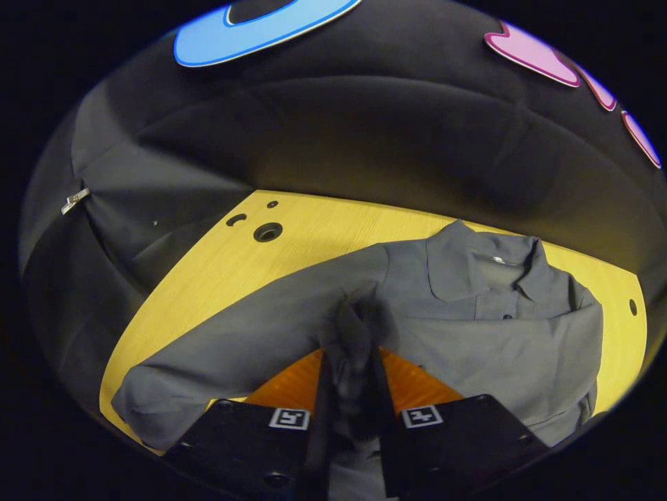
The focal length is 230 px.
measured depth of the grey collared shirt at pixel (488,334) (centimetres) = 19
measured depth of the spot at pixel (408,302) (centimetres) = 25
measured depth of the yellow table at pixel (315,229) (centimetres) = 36
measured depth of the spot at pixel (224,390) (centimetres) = 17
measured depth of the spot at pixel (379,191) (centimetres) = 35
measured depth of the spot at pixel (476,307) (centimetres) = 22
